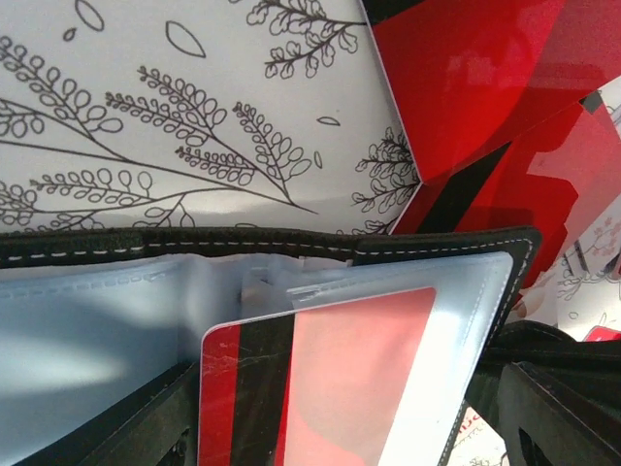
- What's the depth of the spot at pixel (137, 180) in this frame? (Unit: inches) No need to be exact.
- about 3 in
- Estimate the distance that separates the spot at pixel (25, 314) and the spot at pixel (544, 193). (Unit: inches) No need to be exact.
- about 5 in
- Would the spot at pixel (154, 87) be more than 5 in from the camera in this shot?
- no
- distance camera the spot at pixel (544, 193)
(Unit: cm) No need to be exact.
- about 11 cm
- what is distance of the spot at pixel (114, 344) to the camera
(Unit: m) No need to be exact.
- about 0.08 m
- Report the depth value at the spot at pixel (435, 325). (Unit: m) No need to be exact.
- about 0.10 m
